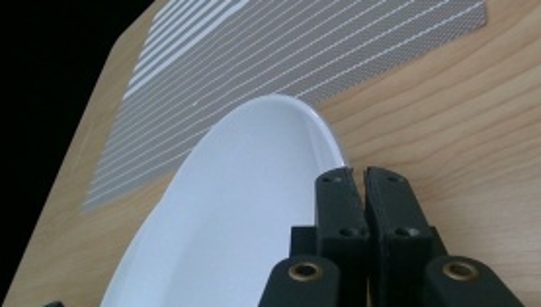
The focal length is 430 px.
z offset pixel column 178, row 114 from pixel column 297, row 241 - 30.3 centimeters
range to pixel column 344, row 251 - 7.5 centimeters
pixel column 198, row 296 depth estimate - 20.8 centimeters
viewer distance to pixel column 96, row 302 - 35.0 centimeters
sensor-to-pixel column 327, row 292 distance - 6.3 centimeters
